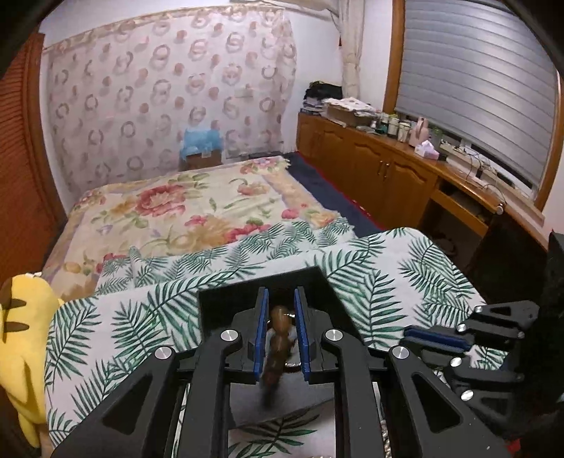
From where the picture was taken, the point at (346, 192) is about 170.3 cm away.
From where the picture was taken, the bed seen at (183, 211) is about 86.2 cm away.
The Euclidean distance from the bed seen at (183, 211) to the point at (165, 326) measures 74.8 cm.
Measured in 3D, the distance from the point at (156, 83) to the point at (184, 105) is 34.2 cm.
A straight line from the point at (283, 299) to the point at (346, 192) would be 163.6 cm long.
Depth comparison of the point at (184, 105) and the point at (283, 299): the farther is the point at (184, 105).
